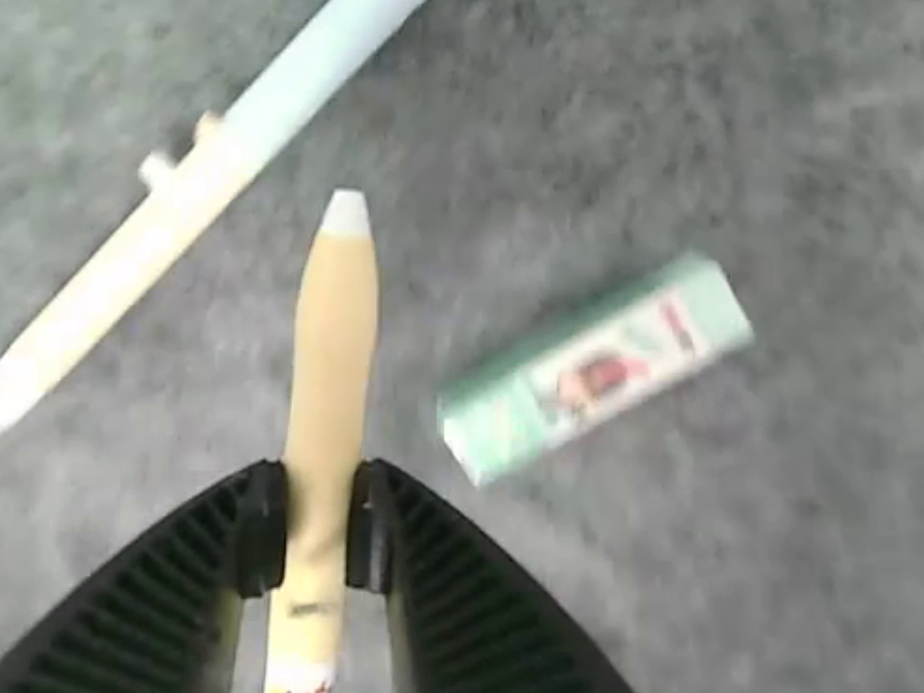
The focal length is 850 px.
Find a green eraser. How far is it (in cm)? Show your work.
Pixel: (599, 371)
Edge pixels: (447, 444), (732, 290)
Apparent size = √((732 − 447)² + (444 − 290)²) = 324 px
Physical size ≈ 6.3 cm
Depth = focal length × physical size / apparent size = 850 × 6.3 / 324 = 16.5 cm
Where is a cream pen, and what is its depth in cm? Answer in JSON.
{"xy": [332, 339], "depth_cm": 12.1}
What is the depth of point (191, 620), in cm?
9.8
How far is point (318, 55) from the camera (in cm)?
16.5
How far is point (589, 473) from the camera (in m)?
0.185
